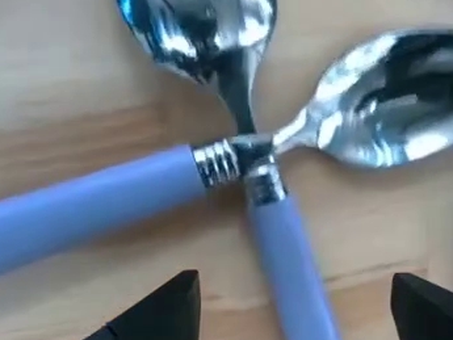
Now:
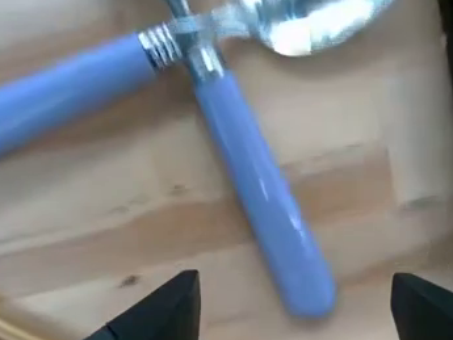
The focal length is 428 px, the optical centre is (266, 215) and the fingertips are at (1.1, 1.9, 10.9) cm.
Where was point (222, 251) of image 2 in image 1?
out of view
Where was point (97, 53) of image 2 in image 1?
[142, 165]
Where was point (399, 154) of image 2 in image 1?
[438, 270]
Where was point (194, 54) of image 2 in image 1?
[254, 170]
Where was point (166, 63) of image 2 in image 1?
[219, 178]
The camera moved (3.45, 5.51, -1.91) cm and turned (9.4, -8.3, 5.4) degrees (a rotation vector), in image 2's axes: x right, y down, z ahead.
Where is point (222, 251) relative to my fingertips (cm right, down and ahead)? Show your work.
In image 1: out of view, so can't triangulate
Depth by eye ≈ 14.8 cm
Right of the camera = (x − centre x) × depth ÷ focal length = (222 − 266) × 14.8 ÷ 428 = -1.5 cm
Down from the camera = (y − centre y) × depth ÷ focal length = (251 − 215) × 14.8 ÷ 428 = 1.2 cm
Offset = (right, down, depth) − fingertips = (-1.5, 1.2, 14.8) − (1.1, 1.9, 10.9) = (-2.6, -0.7, 3.9) cm
Is that point where the fingertips would close? no
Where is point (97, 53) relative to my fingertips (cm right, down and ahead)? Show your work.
In image 1: (142, 165)
Lens distortion: small
With the camera's turn undone = (142, 165) rotated by (-9.4, 8.3, -5.4) degrees = (207, 245)
Shift in y = 245 − 53 = 192 px
Pixels from centre = 245 − 215 = 30 px
Depth = (focal length × move down − pixels from centre × move ahead) ÷ shift = (428 × 5.51 − 30 × (-1.91)) ÷ 192 = (2358.28 − (-57.3)) ÷ 192 = 2415.58 ÷ 192 = 12.6 cm
Right of the camera = (x − centre x) × depth ÷ focal length = (97 − 266) × 12.6 ÷ 428 = -5.0 cm
Down from the camera = (y − centre y) × depth ÷ focal length = (53 − 215) × 12.6 ÷ 428 = -4.8 cm
Offset = (right, down, depth) − fingertips = (-5.0, -4.8, 12.6) − (1.1, 1.9, 10.9) = (-6.1, -6.7, 1.7) cm
Is that point where the fingertips would close? no
